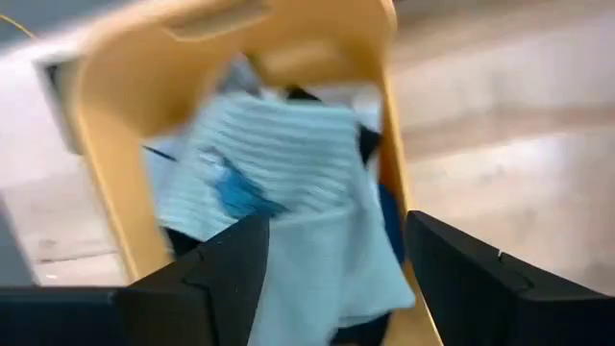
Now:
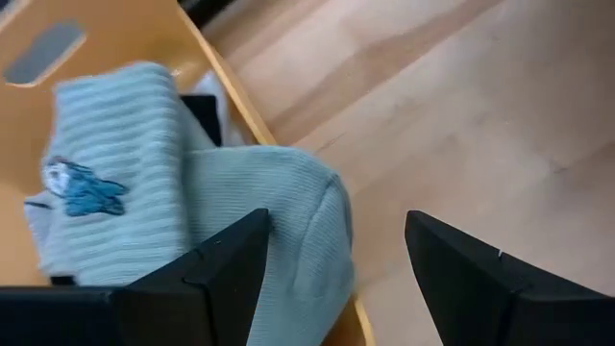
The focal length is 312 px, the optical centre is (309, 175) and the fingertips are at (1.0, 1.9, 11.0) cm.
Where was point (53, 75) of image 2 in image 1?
[218, 36]
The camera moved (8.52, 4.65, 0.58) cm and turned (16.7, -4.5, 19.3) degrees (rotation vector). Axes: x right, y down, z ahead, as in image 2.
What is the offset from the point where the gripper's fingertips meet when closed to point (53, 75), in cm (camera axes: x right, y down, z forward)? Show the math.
In image 1: (218, 36)
Lens distortion: small
Corrected for the turn = (218, 36) rotated by (-16.7, 4.5, -19.3) degrees = (226, 165)
Shift in x = 226 − 53 = 173 px
Pixels from centre = 226 − 309 = -83 px
Depth = (focal length × move right − pixels from centre × move ahead) ÷ shift = (312 × 8.52 − (-83) × 0.58) ÷ 173 = (2658.24 − (-48.14)) ÷ 173 = 2706.38 ÷ 173 = 15.6 cm
Right of the camera ≈ -13.0 cm
Down from the camera ≈ -5.1 cm
From the fingertips = (right, down, depth) − fingertips = (-13.0, -5.1, 15.6) − (1.0, 1.9, 11.0) = (-14.0, -7.0, 4.6) cm
If I closed now, would that point be between the fingertips? no
